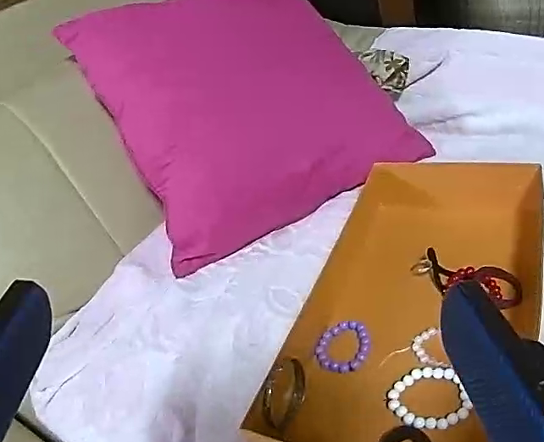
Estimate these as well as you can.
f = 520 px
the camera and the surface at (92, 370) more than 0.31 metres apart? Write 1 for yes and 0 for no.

1

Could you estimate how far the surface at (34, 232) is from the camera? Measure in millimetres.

~574 millimetres

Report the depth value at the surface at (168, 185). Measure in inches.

~23.7 inches

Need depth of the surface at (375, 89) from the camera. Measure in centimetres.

~72.4 centimetres

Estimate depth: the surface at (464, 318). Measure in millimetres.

~107 millimetres

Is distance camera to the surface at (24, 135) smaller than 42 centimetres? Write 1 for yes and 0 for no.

0

